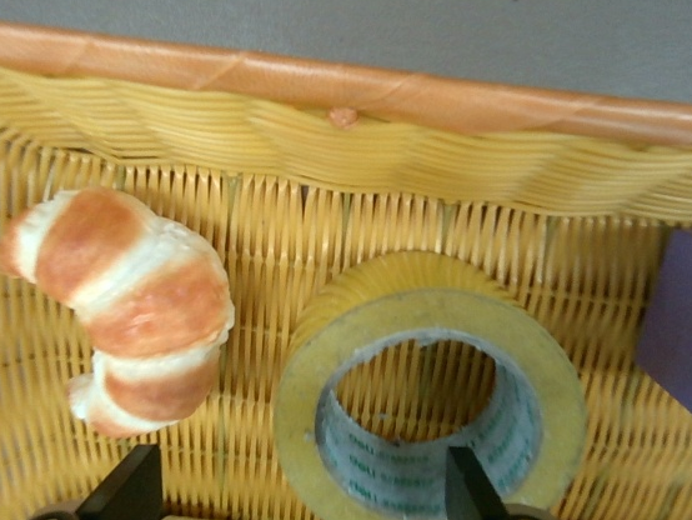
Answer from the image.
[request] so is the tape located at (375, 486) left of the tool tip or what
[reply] nope
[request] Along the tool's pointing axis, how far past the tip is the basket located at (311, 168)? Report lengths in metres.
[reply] about 0.026 m
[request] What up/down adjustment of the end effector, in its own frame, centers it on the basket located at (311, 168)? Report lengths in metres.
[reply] up: 0.106 m
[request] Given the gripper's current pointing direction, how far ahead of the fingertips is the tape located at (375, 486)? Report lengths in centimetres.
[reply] about 3.6 cm
